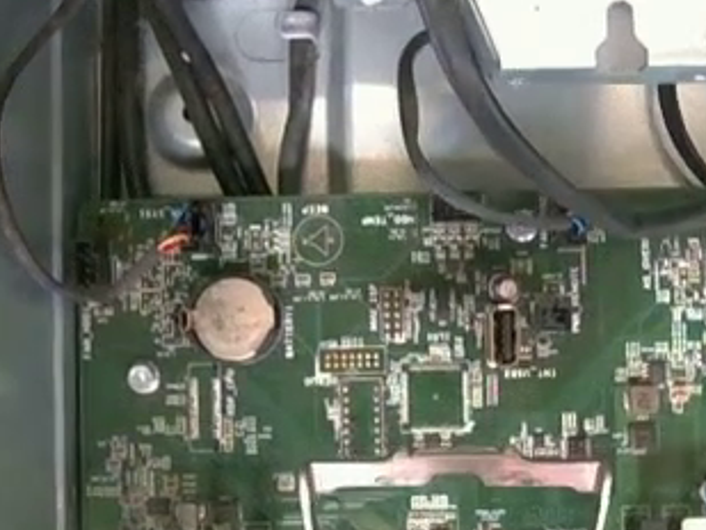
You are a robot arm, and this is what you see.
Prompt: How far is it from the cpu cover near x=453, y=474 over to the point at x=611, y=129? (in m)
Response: Approximately 0.098 m

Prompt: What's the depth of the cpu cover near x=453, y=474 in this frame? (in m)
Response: Approximately 0.216 m

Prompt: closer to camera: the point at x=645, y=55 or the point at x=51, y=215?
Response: The point at x=645, y=55

